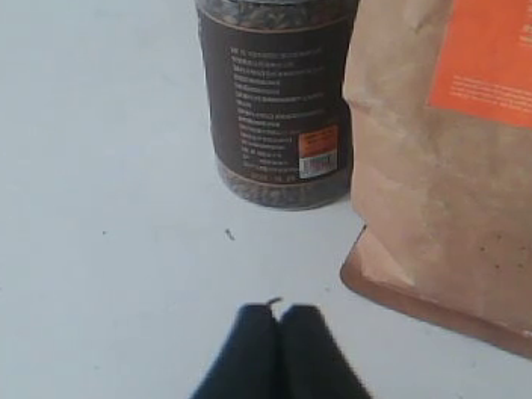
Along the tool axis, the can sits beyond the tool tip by 16.8 cm.
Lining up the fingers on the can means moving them 0.2 cm right and 1.7 cm up.
